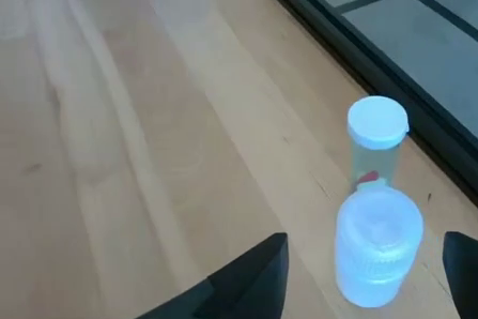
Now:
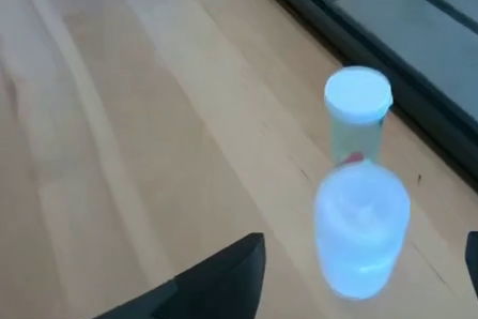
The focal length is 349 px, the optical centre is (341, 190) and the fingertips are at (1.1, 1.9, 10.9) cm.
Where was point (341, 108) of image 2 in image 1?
[363, 135]
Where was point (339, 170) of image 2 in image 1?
[360, 193]
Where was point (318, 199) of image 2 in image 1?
[339, 218]
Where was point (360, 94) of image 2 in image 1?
[381, 122]
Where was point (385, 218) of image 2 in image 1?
[399, 237]
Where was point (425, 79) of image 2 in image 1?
[436, 102]
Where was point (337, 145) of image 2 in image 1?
[356, 166]
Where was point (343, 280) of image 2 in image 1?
[357, 291]
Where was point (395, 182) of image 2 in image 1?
[410, 205]
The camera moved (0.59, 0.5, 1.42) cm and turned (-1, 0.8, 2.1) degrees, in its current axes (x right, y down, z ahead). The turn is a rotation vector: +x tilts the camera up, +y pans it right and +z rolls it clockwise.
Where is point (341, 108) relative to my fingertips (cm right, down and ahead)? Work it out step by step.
Match in image 1: (363, 135)
Lens distortion: small
With the camera's turn undone = (363, 135) rotated by (1, -0.8, -2.1) degrees = (356, 128)
Parallax in y = 128 - 108 = 20 px
Pixels from centre = 128 - 190 = -62 px
Depth = (focal length * move down - pixels from centre * move ahead) / parallax = (349 * 0.5 - (-62) * 1.42) / 20 = (174.5 - (-88.04)) / 20 = 262.54 / 20 = 13.1 cm
Right of the camera = (x - centre x) * depth / focal length = (341 - 341) * 13.1 / 349 = 0.0 cm
Down from the camera = (y - centre y) * depth / focal length = (108 - 190) * 13.1 / 349 = -3.1 cm
Offset = (right, down, depth) - fingertips = (0.0, -3.1, 13.1) - (1.1, 1.9, 10.9) = (-1.1, -5.0, 2.2) cm
Between the fingers? no
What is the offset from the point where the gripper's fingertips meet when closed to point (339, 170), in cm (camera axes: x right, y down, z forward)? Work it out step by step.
Match in image 1: (360, 193)
Lens distortion: small
With the camera's turn undone = (360, 193) rotated by (1, -0.8, -2.1) degrees = (355, 186)
Parallax in x = 355 - 339 = 16 px
Pixels from centre = 355 - 341 = 14 px
Depth = (focal length * move right - pixels from centre * move ahead) / parallax = (349 * 0.59 - 14 * 1.42) / 16 = (205.91 - 19.88) / 16 = 186.03 / 16 = 11.6 cm
Right of the camera = (x - centre x) * depth / focal length = (339 - 341) * 11.6 / 349 = -0.1 cm
Down from the camera = (y - centre y) * depth / focal length = (170 - 190) * 11.6 / 349 = -0.7 cm
Offset = (right, down, depth) - fingertips = (-0.1, -0.7, 11.6) - (1.1, 1.9, 10.9) = (-1.2, -2.6, 0.7) cm
Between the fingers? no
